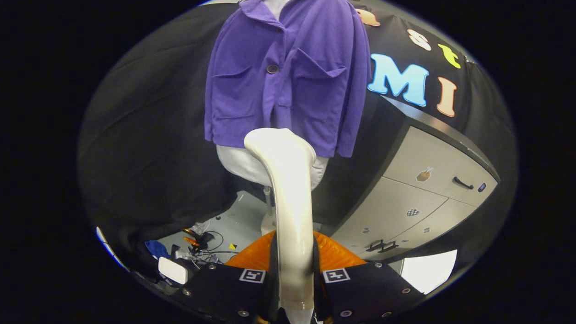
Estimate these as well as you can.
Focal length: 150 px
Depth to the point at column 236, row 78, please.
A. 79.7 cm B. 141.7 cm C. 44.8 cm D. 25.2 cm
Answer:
D
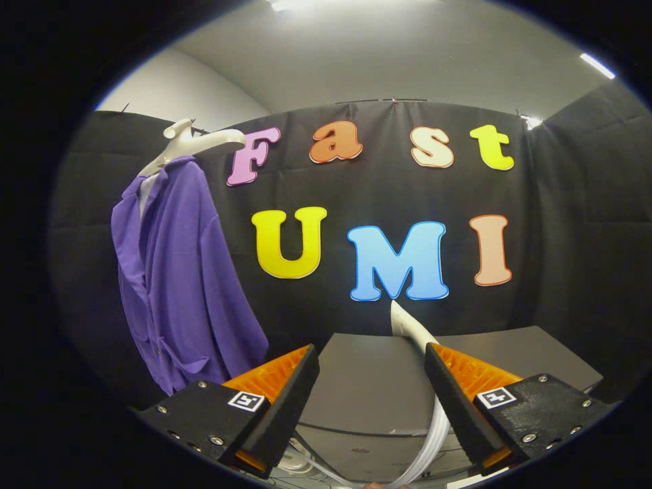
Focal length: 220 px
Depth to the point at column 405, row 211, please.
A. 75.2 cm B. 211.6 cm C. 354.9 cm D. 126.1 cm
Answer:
A
